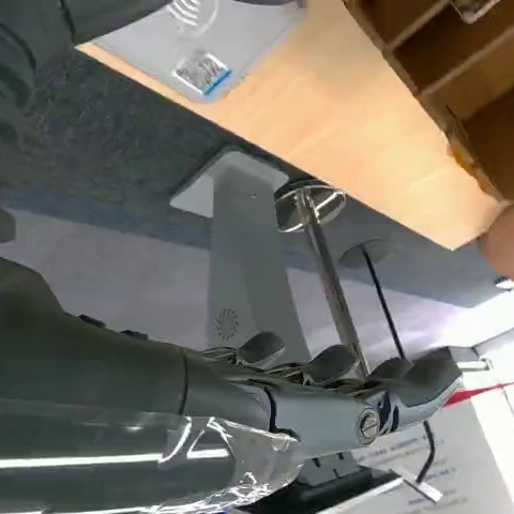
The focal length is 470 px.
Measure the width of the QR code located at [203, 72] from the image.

~0.021 m

